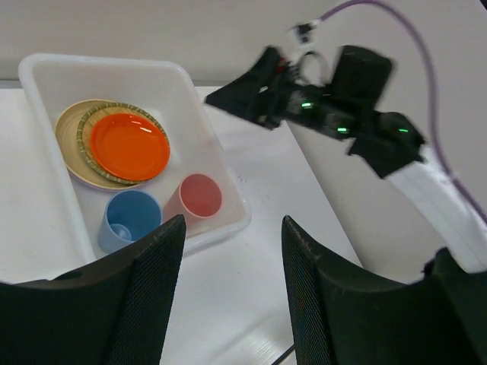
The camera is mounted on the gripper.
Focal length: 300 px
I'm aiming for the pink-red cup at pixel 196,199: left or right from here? left
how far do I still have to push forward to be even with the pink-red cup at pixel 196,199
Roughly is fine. 26 cm
